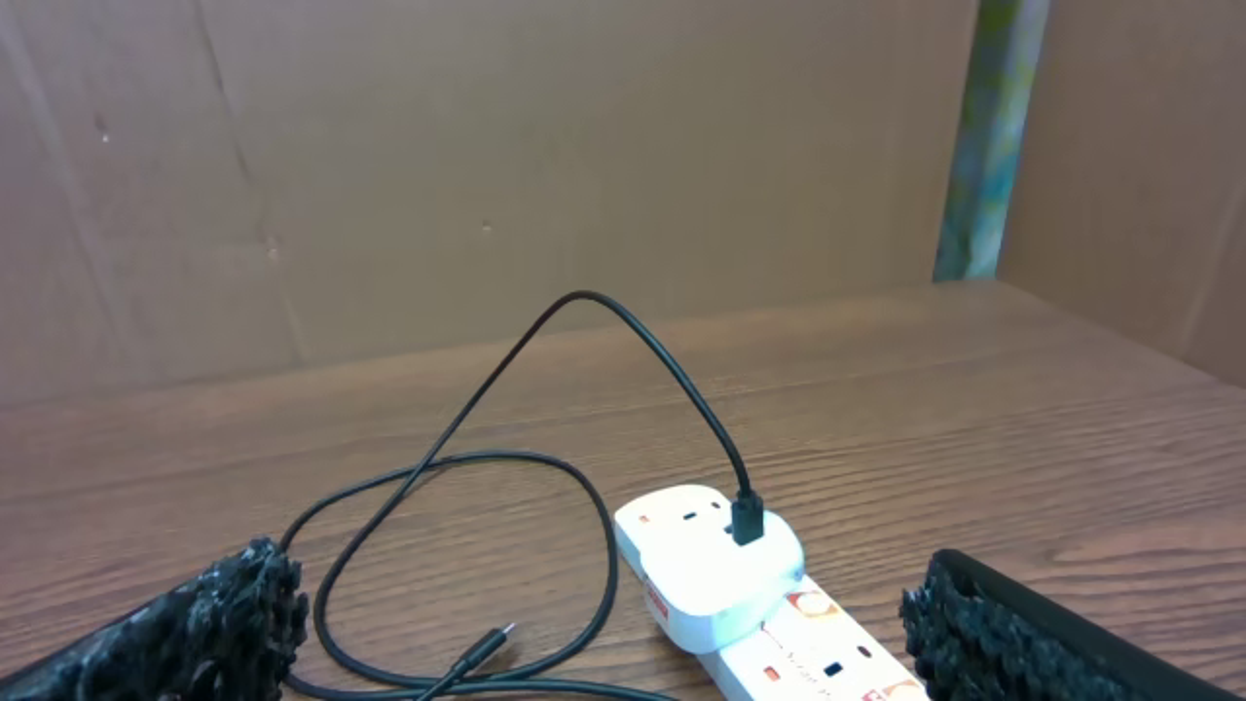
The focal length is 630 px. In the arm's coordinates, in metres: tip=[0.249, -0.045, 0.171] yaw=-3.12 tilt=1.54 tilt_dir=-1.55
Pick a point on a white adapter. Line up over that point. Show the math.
White adapter: at (715, 581)
Where the gripper would land: below the picture
Error right in the picture ≈ 0.032 m
Error up in the picture ≈ 0.125 m
Picture right, in the arm's axes = (cos(yaw), sin(yaw)) = (cos(-3.12), sin(-3.12)) = (-1.000, -0.022)
Picture up, in the arm's axes = (-sin(yaw), cos(yaw)) = (0.022, -1.000)
Move = error right * picture right + error up * picture up = 0.032 * (-1.000, -0.022) + 0.125 * (0.022, -1.000) = (-0.029, -0.126) m
New position = tip + move = (0.249, -0.045) + (-0.029, -0.126) = (0.220, -0.171) m
Length of the move = sqrt((-0.029)^2 + (-0.126)^2) = 0.129 m
Lined up before the move (within 0.02 m)? 0.129 >= 0.02, so no
